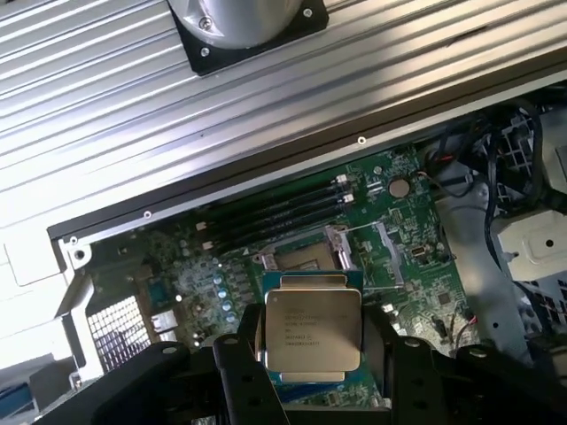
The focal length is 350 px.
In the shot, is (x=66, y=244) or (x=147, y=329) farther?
(x=147, y=329)

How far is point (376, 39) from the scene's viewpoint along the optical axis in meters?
0.38

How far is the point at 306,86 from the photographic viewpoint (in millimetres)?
381

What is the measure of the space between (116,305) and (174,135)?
0.644ft

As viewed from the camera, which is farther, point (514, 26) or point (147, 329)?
point (514, 26)

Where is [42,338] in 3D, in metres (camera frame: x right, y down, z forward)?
(-0.158, 0.080, 0.227)

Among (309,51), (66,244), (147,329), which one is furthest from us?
(309,51)

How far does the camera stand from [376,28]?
377mm

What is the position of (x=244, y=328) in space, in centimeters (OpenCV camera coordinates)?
(-1.3, 3.9, 12.0)

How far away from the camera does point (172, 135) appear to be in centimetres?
38.9

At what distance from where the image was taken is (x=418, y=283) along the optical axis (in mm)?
353

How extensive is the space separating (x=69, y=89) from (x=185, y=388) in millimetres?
418

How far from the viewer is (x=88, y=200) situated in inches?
15.55

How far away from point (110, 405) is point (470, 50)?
43.7cm

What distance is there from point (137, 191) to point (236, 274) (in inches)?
5.84

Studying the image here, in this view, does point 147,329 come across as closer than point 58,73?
Yes

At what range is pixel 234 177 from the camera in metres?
0.21

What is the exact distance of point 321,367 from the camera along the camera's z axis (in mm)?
137

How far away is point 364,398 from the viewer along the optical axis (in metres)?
0.36

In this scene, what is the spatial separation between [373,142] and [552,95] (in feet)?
0.58

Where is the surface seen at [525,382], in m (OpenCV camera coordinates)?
(0.059, 0.040, 0.083)

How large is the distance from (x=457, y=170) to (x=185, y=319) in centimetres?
32.7

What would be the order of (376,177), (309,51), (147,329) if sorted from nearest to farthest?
(147,329)
(376,177)
(309,51)
